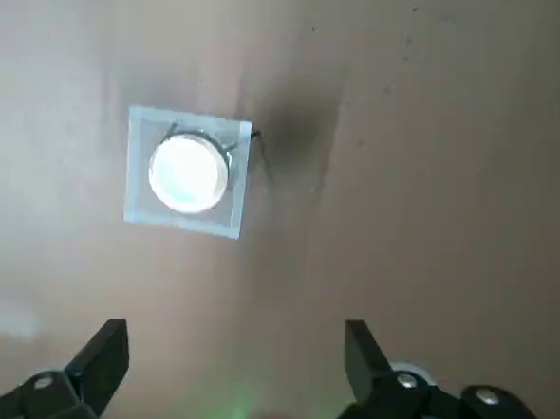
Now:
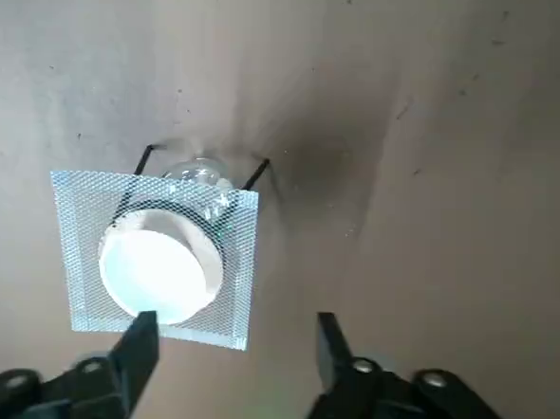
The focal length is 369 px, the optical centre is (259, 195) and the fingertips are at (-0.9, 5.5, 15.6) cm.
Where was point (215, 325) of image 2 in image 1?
[218, 218]
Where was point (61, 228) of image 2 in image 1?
[129, 146]
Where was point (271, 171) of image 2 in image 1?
[261, 141]
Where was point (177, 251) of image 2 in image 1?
[203, 156]
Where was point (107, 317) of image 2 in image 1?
[149, 211]
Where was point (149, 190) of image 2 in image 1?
[187, 123]
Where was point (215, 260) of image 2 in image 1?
[223, 167]
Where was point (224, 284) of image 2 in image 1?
[227, 189]
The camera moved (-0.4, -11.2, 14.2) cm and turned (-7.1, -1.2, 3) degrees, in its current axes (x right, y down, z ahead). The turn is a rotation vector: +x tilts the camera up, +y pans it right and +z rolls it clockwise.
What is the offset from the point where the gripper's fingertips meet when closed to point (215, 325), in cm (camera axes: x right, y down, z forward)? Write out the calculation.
In image 1: (218, 218)
Lens distortion: small
Without the rotation = (218, 218) rotated by (7.1, 1.2, -3) degrees = (226, 174)
Disparity in y = 174 - 325 = -151 px
Pixels from centre = 174 - 195 = -21 px
Depth = (focal length × move down - pixels from centre × move ahead) / disparity = (369 × (-11.2) - (-21) × 14.2) / (-151) = (-4132.8 - (-298.2)) / (-151) = -3834.6 / (-151) = 25.4 cm
Right of the camera ≈ -3.0 cm
Down from the camera ≈ 9.1 cm
Offset = (right, down, depth) - fingertips = (-3.0, 9.1, 25.4) - (-0.9, 5.5, 15.6) = (-2.1, 3.6, 9.8) cm
Would the fingertips close on that exact spot? no
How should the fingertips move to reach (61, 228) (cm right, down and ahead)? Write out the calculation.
In image 1: (129, 146)
Lens distortion: small
Without the rotation = (129, 146) rotated by (7.1, 1.2, -3) degrees = (131, 106)
Disparity in y = 106 - 228 = -122 px
Pixels from centre = 106 - 195 = -89 px
Depth = (focal length × move down - pixels from centre × move ahead) / disparity = (369 × (-11.2) - (-89) × 14.2) / (-122) = (-4132.8 - (-1263.8)) / (-122) = -2869 / (-122) = 23.5 cm
Right of the camera = (x - centre x) × depth / focal length = (61 - 259) × 23.5 / 369 = -12.6 cm
Down from the camera = (y - centre y) × depth / focal length = (228 - 195) × 23.5 / 369 = 2.1 cm
Offset = (right, down, depth) - fingertips = (-12.6, 2.1, 23.5) - (-0.9, 5.5, 15.6) = (-11.7, -3.4, 7.9) cm
Would the fingertips close on that exact spot? no
